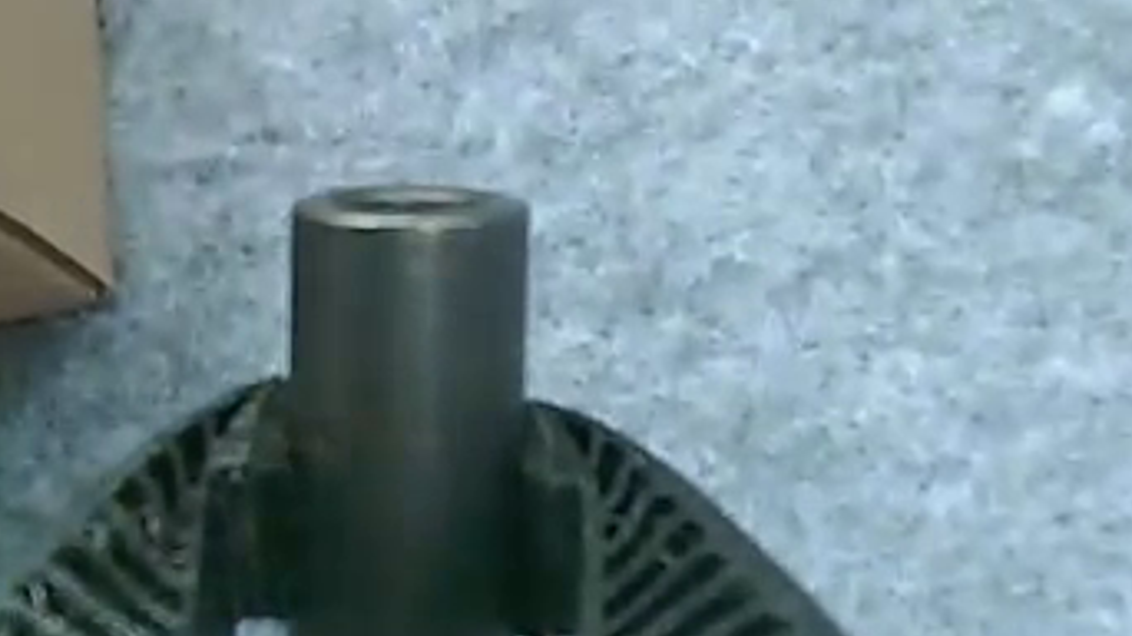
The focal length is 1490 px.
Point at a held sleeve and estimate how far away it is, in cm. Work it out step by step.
Position in the image: (405, 405)
Edge pixels: (282, 431), (524, 435)
Size in the image = sqrt((524 - 282)**2 + (435 - 431)**2) = 242 px
Physical size ~ 1.8 cm
Depth = focal length * physical size / size in the image = 1490 * 1.8 / 242 = 11.1 cm
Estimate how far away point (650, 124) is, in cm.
17.5
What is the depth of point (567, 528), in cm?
11.0
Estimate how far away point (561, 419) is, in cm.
12.0
